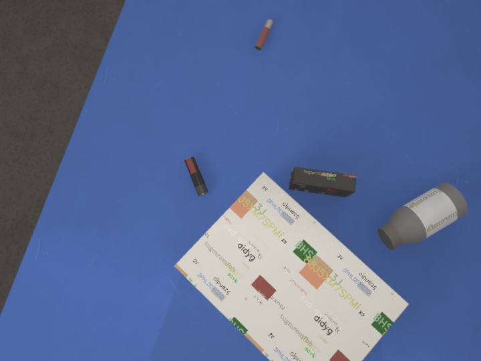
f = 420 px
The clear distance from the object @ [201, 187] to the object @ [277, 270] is 41 mm.
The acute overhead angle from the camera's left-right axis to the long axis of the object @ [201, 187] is 67 degrees.
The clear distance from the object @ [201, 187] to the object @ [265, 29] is 176 mm.
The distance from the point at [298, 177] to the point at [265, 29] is 221 mm.
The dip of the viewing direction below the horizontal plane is 79 degrees.
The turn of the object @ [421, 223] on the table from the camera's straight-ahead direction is 60 degrees.
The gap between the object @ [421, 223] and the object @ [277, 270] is 47 mm.
